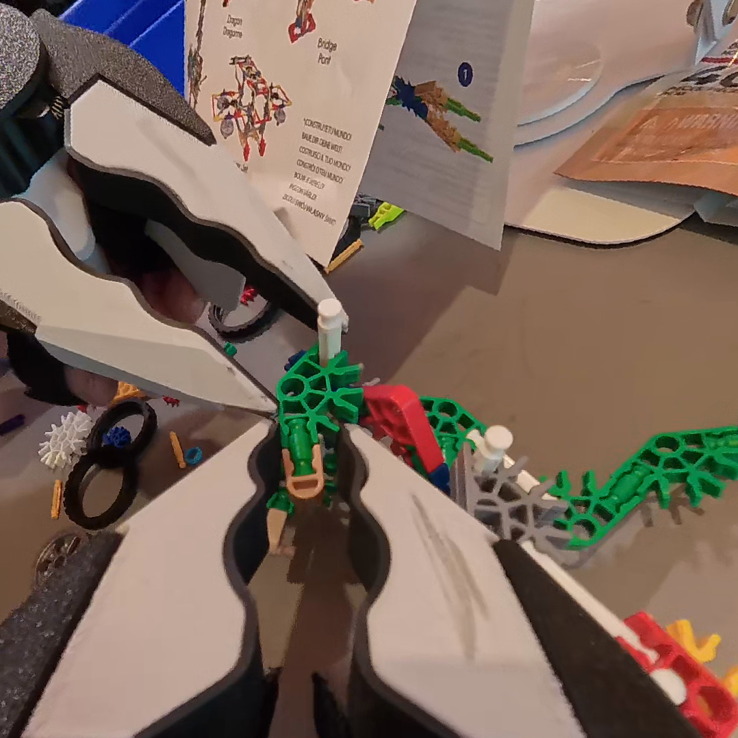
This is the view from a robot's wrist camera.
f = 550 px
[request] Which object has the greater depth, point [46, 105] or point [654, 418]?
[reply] point [654, 418]
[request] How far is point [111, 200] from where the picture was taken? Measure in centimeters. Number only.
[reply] 16.9
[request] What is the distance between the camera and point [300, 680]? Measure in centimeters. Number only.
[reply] 17.6
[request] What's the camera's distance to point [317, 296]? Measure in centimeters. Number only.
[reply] 15.5
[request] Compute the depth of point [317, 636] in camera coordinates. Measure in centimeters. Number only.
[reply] 18.5
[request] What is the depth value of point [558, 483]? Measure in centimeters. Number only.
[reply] 17.4
